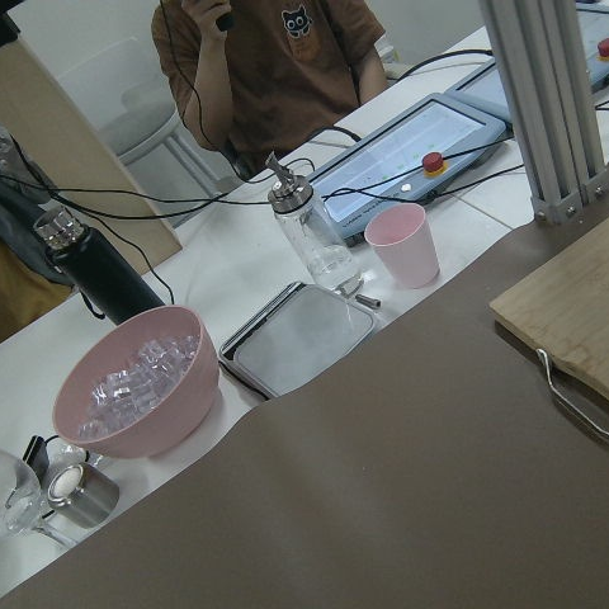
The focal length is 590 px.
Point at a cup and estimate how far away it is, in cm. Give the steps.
Location: (397, 234)
Endpoints: (385, 211), (433, 277)
Size in pixels = √((433 − 385)² + (277 − 211)²) = 82 px
True size ≈ 9.9 cm
Depth = focal length × true size / size in pixels = 590 × 9.9 / 82 = 71.2 cm
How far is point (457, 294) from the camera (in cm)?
52.4
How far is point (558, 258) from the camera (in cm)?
48.2
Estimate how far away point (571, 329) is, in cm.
42.8
